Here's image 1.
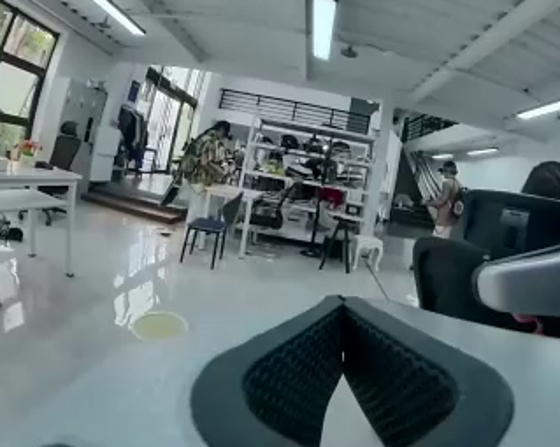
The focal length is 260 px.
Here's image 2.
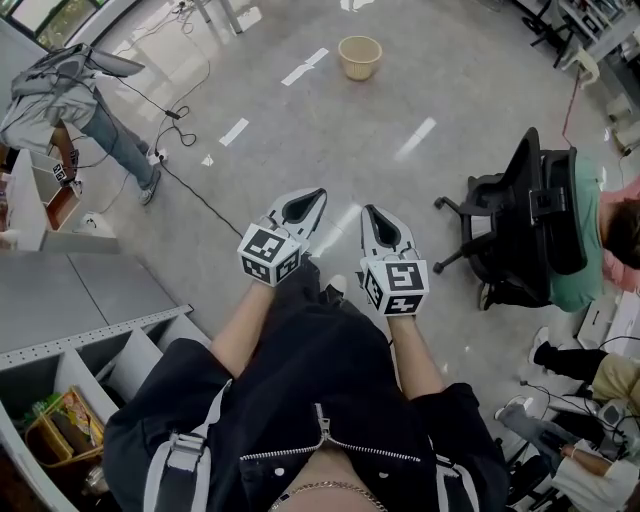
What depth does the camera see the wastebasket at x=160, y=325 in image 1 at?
about 1.66 m
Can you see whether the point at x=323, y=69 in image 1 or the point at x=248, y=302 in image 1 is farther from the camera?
the point at x=323, y=69 in image 1
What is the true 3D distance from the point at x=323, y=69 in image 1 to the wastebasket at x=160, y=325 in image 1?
about 4.07 m
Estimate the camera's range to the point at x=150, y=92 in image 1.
about 5.28 m
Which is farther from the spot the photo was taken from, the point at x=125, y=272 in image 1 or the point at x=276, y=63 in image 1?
the point at x=276, y=63 in image 1
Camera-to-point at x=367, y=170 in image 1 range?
about 4.04 m
